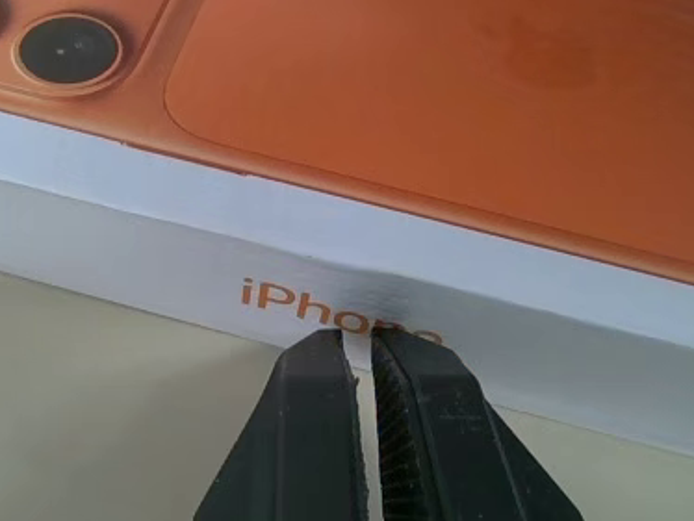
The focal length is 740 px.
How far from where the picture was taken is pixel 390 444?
0.255ft

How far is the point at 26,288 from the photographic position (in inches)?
4.42

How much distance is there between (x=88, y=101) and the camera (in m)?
0.100

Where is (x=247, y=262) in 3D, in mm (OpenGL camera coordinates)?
(-13, 0, -94)

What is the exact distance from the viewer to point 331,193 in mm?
96

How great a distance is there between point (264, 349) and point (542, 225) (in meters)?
0.044

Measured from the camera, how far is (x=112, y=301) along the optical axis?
4.41 inches

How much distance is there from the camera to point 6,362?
0.108 m

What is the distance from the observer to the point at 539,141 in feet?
0.351

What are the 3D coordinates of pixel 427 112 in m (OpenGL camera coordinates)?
(0.011, 0.021, -0.106)

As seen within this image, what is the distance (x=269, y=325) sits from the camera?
107 mm

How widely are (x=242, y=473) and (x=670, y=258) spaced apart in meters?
0.065

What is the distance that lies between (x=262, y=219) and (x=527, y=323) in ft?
0.118

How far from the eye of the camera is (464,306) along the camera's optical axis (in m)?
0.094

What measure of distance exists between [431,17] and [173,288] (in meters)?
0.059

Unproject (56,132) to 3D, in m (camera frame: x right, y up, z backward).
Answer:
(-0.039, 0.017, -0.095)

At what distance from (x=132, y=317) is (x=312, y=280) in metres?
0.034
